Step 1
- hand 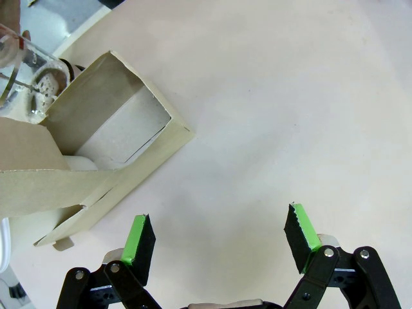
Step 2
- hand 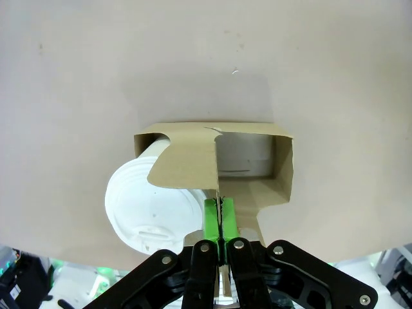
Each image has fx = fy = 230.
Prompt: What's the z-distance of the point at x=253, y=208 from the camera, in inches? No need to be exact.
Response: 11

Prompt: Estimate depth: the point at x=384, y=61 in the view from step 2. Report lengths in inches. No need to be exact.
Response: 11

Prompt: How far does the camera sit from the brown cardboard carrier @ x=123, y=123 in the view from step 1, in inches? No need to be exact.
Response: 10

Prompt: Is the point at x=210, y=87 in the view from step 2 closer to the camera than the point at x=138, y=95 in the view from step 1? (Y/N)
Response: N

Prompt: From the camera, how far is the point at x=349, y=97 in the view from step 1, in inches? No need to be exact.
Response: 9

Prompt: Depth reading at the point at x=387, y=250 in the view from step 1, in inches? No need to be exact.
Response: 8

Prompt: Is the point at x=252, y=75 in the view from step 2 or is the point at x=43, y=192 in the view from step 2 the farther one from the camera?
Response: point at x=43, y=192 in the view from step 2

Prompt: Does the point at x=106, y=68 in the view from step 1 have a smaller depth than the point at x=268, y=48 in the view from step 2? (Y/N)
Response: Y

